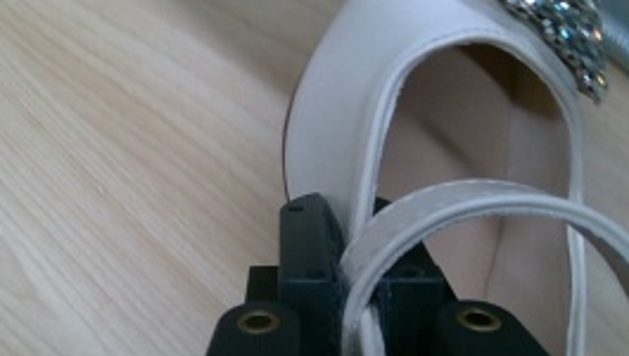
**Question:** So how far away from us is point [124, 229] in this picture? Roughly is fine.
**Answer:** about 6 inches

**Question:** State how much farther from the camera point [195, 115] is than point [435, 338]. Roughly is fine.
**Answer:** about 4 inches

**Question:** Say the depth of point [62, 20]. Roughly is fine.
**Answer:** about 7 inches

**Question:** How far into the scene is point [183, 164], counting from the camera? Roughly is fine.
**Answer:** about 7 inches

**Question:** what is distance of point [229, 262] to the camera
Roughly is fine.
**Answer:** about 6 inches

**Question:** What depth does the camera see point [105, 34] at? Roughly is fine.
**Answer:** about 7 inches

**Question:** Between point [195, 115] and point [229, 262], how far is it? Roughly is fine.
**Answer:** about 2 inches

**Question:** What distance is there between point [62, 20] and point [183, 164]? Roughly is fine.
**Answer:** about 3 inches

